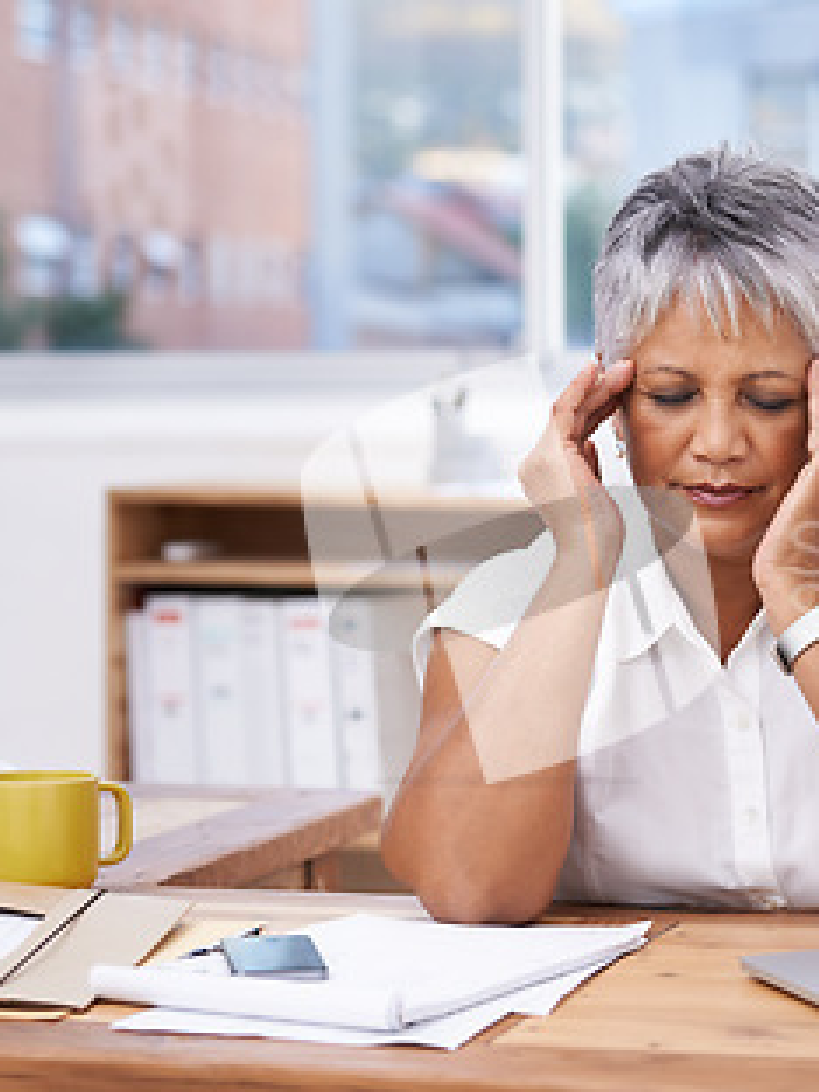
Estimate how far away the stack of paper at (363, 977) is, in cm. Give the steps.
Opposite edges: (97, 970), (573, 987)
Real size ≈ 28.1 cm
Size in the image = √((573 − 97)² + (987 − 970)²) = 476 px
Focal length ≈ 1960 px
Distance from the camera = focal length × real size ÷ size in the image = 1960 × 28.1 ÷ 476 = 115.7 cm
